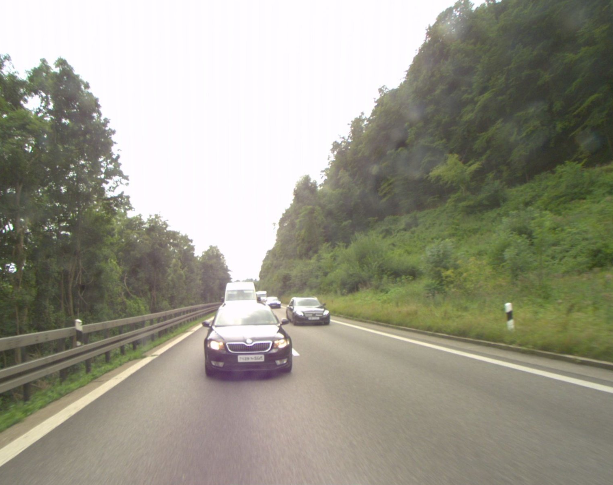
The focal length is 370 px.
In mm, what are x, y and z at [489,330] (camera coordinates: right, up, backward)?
(4953, -2550, -11299)

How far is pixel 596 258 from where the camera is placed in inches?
1092

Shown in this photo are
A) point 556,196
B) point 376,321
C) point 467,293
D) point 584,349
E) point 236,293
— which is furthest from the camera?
point 556,196

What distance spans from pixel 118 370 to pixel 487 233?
179ft

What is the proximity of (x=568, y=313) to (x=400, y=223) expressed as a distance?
6818 centimetres

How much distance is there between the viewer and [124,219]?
35279mm

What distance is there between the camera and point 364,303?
1052 inches

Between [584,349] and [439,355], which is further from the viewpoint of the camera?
[439,355]

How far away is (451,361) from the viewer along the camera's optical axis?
9132 millimetres

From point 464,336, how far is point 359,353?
11.9 ft

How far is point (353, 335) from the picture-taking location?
47.4 feet

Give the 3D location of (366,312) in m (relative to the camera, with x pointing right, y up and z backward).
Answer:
(3.16, -4.00, -21.49)

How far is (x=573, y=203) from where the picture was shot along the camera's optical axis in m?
52.8

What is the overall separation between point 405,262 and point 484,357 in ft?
122

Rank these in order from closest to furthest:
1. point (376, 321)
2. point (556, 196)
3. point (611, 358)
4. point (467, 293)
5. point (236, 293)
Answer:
1. point (611, 358)
2. point (376, 321)
3. point (467, 293)
4. point (236, 293)
5. point (556, 196)

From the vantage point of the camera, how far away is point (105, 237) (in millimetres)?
19687

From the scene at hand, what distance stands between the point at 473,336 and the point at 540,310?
4631mm

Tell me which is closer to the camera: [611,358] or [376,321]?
[611,358]

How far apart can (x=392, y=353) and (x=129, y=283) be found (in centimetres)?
2583

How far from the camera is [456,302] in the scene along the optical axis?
691 inches

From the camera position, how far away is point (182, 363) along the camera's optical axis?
29.6 feet

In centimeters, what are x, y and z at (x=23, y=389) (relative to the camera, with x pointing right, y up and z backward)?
(-426, -216, -461)

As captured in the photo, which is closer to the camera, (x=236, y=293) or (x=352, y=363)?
(x=352, y=363)
